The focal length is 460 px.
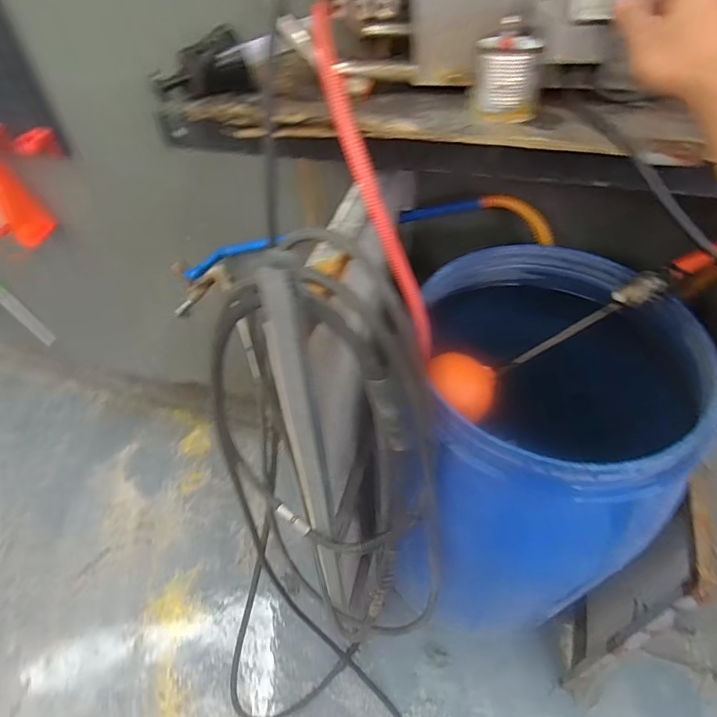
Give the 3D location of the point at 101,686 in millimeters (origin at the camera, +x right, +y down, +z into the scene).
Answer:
(-643, 821, 1170)

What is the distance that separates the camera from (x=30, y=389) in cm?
174.1

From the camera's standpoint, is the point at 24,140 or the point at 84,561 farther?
the point at 84,561

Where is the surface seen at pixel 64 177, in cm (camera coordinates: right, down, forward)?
(-72.4, -44.6, 114.4)

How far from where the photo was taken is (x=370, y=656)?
117.7 cm

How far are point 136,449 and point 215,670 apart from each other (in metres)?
0.730

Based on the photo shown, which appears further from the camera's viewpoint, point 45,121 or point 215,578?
point 215,578

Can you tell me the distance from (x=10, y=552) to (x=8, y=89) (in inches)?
47.81

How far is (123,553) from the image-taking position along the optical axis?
4.541 ft

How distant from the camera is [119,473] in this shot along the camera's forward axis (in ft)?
5.000

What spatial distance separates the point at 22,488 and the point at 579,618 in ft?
5.718

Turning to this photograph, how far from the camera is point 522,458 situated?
0.517 meters

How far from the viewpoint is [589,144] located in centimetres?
46.5

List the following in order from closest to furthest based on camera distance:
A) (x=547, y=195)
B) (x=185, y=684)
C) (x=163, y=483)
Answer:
(x=547, y=195) → (x=185, y=684) → (x=163, y=483)

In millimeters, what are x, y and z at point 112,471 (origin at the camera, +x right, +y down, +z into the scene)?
(-809, 373, 1532)

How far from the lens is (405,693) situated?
1135mm

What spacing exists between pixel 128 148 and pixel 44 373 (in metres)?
1.013

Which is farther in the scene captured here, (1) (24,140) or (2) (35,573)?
(2) (35,573)

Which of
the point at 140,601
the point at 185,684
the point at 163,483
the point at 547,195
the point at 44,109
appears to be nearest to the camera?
the point at 547,195

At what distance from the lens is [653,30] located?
0.353 m

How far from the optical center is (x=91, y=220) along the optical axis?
1269 mm

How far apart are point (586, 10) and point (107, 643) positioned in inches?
63.19

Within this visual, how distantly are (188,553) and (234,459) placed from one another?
34.03 inches
